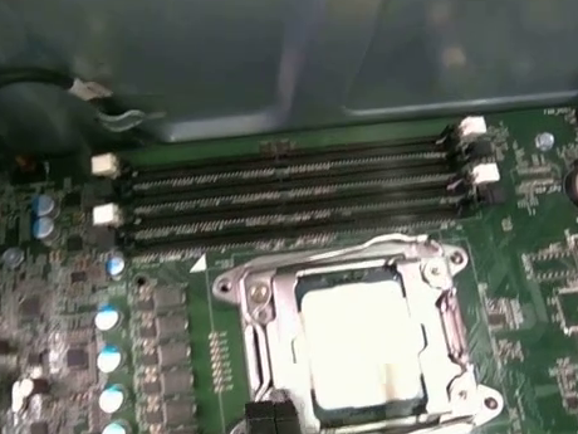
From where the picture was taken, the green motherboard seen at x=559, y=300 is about 20.9 centimeters away.
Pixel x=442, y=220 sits 21.1 centimeters from the camera.
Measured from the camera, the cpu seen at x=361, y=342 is 18.6 centimeters away.
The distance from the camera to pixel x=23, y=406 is 17.0 centimeters.
